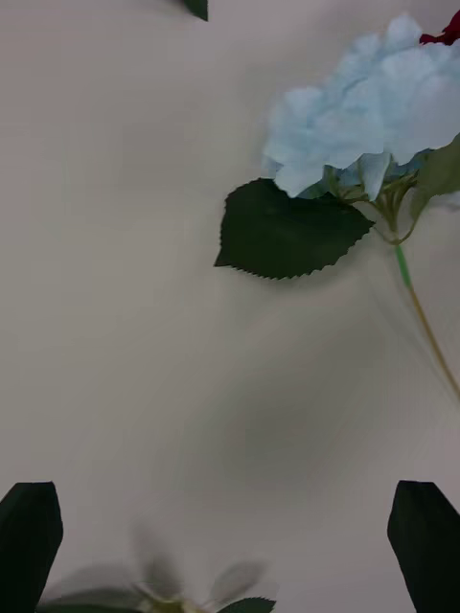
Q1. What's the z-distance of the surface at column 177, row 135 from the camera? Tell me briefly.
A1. 0.238 m or so.

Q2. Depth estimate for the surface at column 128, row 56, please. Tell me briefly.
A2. Around 0.227 m.

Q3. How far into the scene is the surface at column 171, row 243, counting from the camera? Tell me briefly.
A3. Maybe 0.244 m.

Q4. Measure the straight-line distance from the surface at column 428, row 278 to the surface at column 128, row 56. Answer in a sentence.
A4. I get 0.261 m.

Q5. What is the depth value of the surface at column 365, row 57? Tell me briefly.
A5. Estimated at 0.205 m.

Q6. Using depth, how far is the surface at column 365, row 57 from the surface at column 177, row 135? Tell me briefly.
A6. Close to 0.116 m.

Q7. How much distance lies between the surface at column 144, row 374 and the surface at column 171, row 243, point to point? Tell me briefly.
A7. 0.089 m or so.

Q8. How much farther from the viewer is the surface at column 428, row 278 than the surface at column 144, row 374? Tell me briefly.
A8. Approximately 0.041 m.

